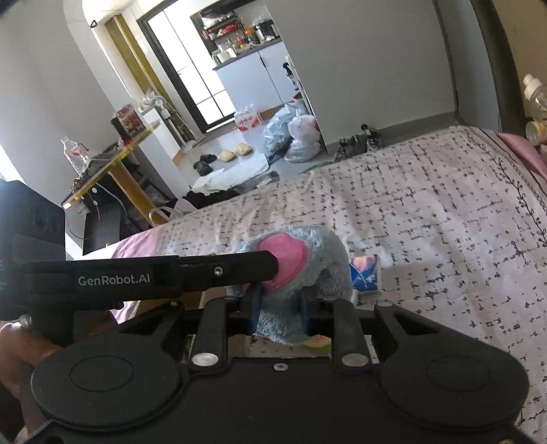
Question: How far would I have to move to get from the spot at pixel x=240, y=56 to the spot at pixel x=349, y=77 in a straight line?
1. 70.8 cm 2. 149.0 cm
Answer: 2

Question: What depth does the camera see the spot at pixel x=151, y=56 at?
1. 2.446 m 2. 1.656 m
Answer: 1

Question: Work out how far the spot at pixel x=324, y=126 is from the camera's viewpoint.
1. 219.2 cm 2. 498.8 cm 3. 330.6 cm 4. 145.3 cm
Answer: 4

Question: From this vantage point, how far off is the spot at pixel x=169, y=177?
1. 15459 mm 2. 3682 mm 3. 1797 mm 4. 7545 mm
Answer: 3

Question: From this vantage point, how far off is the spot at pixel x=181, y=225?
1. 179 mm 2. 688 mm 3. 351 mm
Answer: 2

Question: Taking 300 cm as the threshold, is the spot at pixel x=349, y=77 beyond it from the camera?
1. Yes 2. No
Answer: 2

